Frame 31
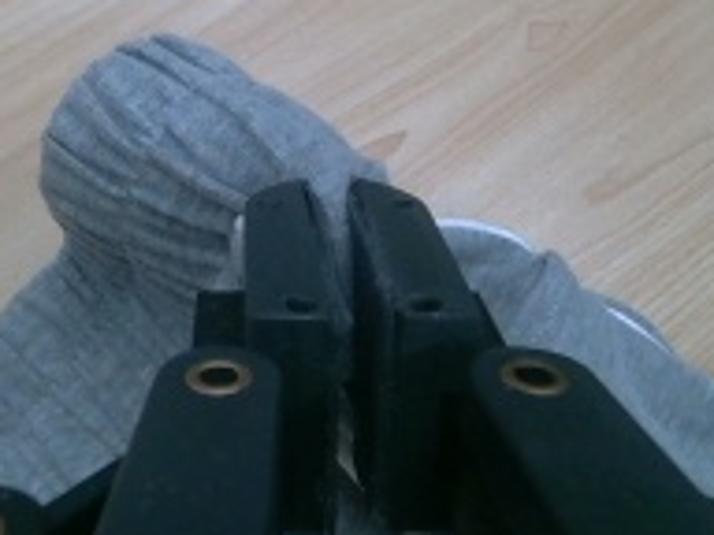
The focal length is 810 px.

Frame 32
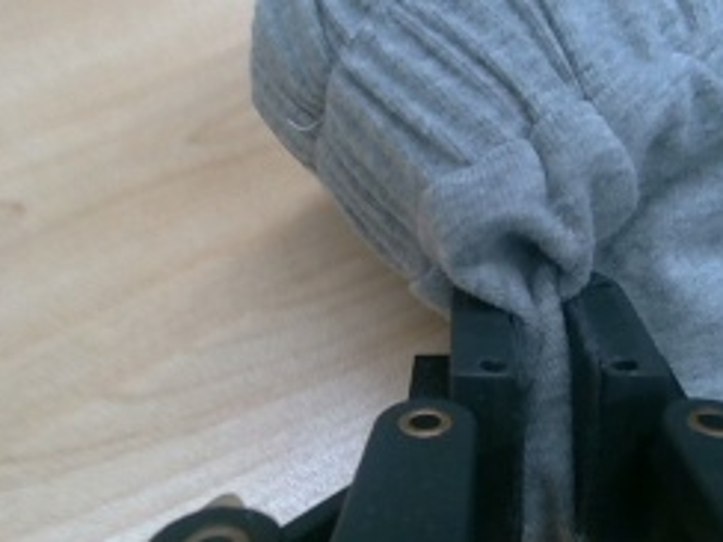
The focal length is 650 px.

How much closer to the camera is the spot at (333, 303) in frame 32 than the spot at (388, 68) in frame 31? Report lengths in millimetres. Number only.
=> 138
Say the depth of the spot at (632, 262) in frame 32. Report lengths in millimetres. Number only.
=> 99
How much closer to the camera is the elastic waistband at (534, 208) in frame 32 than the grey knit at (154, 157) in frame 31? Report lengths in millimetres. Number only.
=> 61
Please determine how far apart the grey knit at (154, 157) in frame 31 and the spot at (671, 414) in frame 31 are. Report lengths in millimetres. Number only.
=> 161
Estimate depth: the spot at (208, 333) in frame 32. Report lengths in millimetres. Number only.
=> 140
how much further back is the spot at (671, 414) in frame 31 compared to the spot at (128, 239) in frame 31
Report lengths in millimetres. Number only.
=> 76
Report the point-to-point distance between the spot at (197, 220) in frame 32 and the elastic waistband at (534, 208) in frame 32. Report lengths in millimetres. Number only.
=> 89
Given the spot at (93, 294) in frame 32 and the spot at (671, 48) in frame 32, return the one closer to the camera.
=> spot at (671, 48) in frame 32
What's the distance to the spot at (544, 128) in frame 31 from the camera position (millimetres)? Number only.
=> 282
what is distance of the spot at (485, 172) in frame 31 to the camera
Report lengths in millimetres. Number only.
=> 270
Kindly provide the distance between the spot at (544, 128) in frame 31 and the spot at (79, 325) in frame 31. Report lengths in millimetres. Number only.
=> 175
